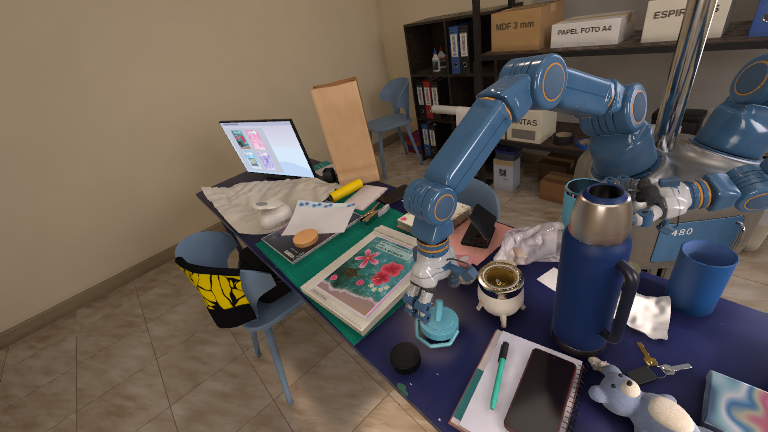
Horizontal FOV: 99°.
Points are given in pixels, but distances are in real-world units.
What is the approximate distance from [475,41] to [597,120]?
1.418 meters

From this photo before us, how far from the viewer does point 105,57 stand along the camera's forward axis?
6.730ft

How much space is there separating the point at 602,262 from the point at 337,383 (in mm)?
1319

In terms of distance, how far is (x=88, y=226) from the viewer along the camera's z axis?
88.16 inches

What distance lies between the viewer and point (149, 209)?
8.020 feet

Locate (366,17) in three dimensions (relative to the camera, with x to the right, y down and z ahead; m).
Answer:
(-0.169, -1.916, 3.158)

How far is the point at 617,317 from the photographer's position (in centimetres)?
50.1

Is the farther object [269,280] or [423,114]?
[423,114]

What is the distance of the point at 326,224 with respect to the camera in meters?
1.133

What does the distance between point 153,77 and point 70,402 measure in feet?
6.497

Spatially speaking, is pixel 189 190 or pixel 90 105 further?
pixel 189 190

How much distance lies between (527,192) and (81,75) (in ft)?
9.966

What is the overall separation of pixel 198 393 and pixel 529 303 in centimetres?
161.6

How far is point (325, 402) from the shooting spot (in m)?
1.408

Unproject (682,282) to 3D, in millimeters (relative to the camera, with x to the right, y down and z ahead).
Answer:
(550, 122, 602)

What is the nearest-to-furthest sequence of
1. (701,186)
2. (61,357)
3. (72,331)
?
1. (701,186)
2. (61,357)
3. (72,331)

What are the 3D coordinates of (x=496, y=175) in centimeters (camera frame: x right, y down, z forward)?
(86.5, -31.1, 251.5)

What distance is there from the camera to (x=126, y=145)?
224.6cm

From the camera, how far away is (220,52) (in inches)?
96.43

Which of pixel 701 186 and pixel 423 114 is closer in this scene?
pixel 701 186

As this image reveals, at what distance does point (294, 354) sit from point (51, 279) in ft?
6.171

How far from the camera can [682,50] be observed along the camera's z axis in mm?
761

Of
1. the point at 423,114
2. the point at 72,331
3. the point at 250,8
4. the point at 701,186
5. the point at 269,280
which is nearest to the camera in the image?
the point at 701,186
